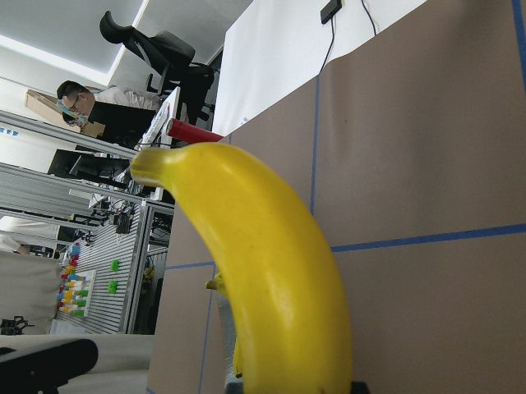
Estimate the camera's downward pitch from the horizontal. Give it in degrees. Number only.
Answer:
30
